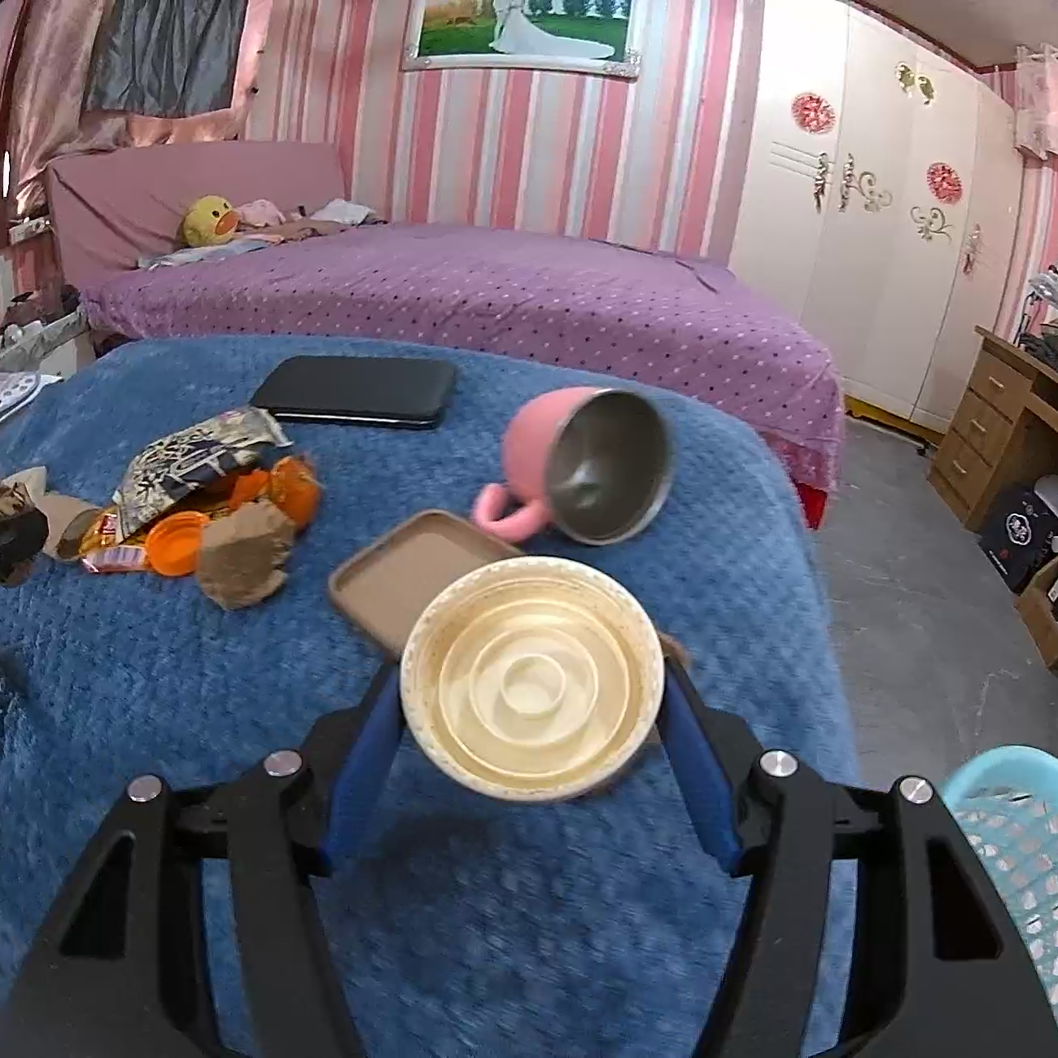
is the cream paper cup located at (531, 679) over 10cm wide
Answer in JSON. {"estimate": false}
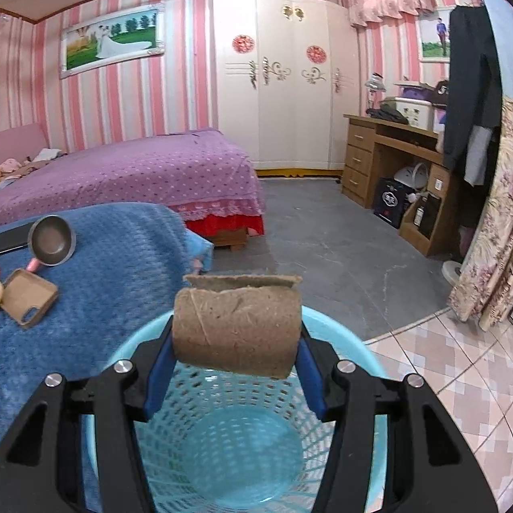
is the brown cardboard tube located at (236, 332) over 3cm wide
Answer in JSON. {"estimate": true}
